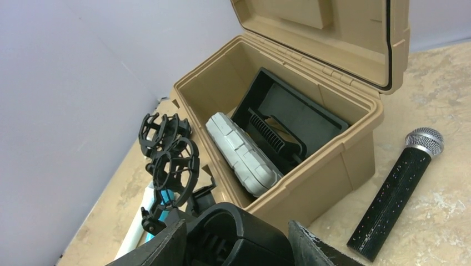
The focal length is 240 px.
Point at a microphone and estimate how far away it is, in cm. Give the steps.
Position in the image: (424, 139)
Edges: (356, 252), (433, 129)
Apparent size = √((433 - 356)² + (252 - 129)²) = 145 px
Actual size ≈ 20.8 cm
Depth = focal length · actual size / apparent size = 240 · 20.8 / 145 = 34.4 cm
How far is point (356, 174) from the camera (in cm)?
34.9
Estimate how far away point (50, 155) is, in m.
0.725
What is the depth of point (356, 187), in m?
0.377
